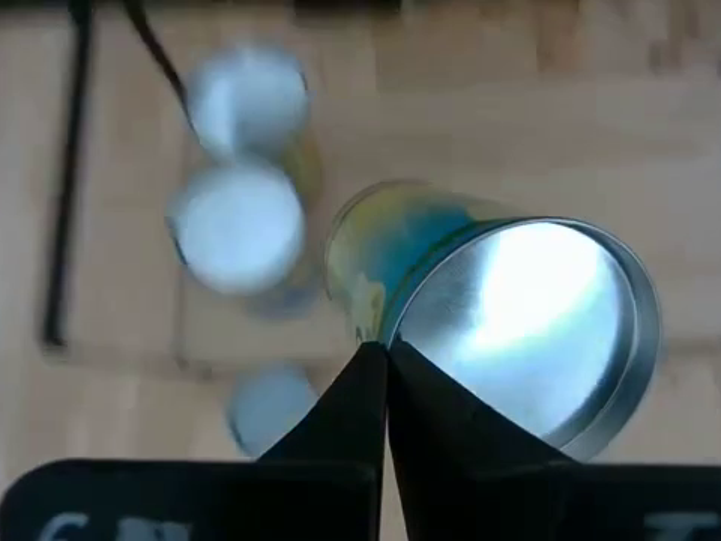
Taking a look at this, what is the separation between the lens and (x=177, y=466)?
0.035 meters

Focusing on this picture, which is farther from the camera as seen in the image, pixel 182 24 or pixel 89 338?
pixel 182 24

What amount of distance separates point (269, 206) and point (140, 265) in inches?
7.39

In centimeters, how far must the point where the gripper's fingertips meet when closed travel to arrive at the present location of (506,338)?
3.1

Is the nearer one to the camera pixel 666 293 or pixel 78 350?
pixel 666 293

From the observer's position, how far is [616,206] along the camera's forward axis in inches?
13.60

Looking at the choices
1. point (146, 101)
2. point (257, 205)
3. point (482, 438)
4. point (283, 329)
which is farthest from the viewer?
point (146, 101)

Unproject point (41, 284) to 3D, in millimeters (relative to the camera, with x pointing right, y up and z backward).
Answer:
(-256, -11, -375)

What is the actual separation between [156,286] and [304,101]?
20.5 cm

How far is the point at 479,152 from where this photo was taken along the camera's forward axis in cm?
35.5

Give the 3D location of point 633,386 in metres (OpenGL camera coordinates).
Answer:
(0.066, -0.028, -0.120)

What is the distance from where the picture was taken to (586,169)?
1.157ft

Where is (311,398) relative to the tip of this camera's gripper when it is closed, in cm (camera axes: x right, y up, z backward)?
(-3.8, -6.7, -21.8)

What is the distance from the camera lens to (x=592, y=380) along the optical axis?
0.121 metres

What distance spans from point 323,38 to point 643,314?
398 mm

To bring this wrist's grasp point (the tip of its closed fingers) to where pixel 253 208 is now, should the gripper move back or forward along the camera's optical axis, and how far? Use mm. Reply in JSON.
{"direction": "forward", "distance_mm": 137}

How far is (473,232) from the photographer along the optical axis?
104mm

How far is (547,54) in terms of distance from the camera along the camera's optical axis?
1.409 ft

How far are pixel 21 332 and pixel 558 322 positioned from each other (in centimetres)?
40.0

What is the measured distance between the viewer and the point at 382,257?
4.93 inches

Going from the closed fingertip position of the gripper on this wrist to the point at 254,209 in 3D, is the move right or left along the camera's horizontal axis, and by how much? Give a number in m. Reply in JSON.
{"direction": "left", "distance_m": 0.059}

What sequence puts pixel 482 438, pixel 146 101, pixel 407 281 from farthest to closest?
1. pixel 146 101
2. pixel 407 281
3. pixel 482 438

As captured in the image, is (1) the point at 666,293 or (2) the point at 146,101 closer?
(1) the point at 666,293

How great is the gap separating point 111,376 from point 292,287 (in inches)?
6.29

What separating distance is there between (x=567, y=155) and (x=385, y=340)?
0.305m

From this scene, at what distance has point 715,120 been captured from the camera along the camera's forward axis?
0.361 m

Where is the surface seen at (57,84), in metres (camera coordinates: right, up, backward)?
(-0.273, 0.167, -0.423)
